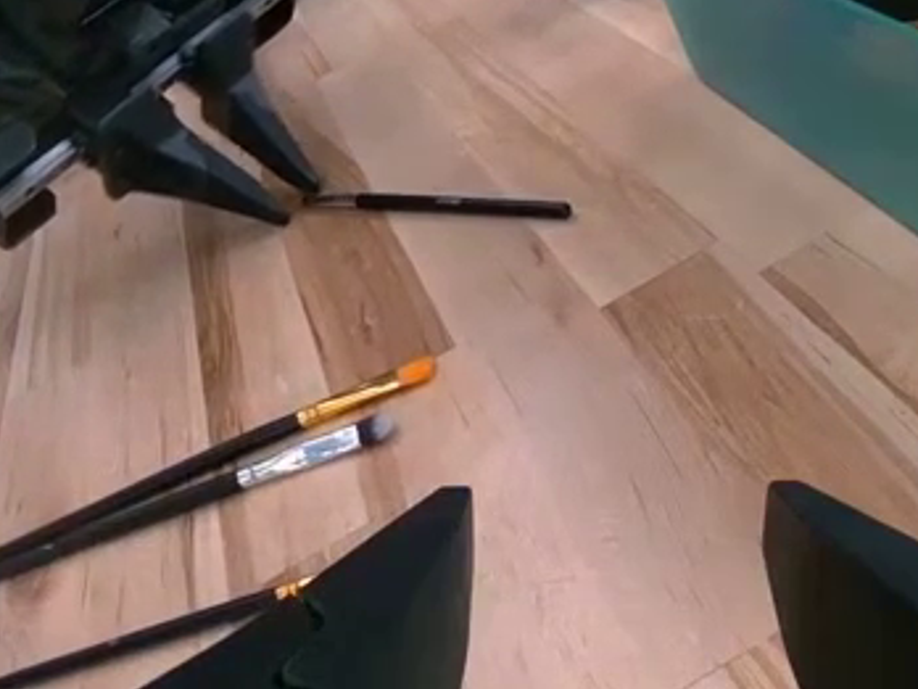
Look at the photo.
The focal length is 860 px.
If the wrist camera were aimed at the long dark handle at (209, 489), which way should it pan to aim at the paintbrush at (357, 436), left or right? right
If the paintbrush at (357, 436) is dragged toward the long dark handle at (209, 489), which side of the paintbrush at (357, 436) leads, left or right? left
